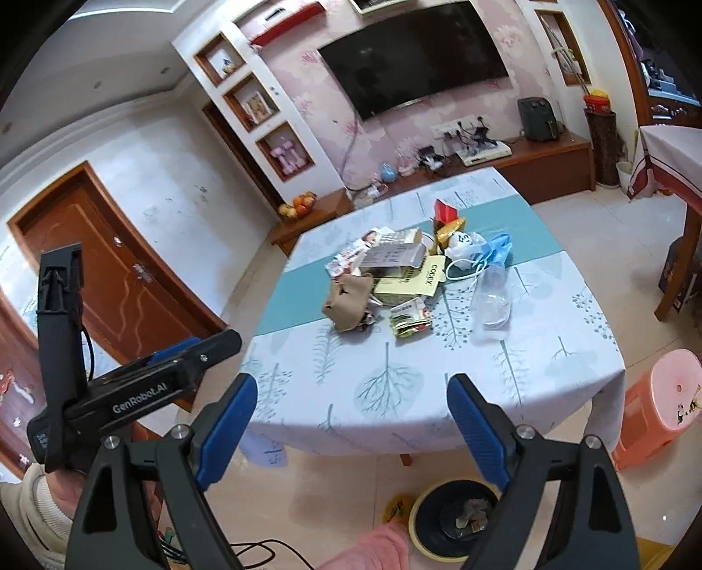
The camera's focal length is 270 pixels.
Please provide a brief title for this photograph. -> Cluttered Table in a Living Room
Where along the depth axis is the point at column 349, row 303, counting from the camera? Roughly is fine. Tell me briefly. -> About 0.41 m from the camera.
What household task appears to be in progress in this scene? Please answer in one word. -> Tidying
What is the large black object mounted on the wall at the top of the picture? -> It is a flat-screen television.
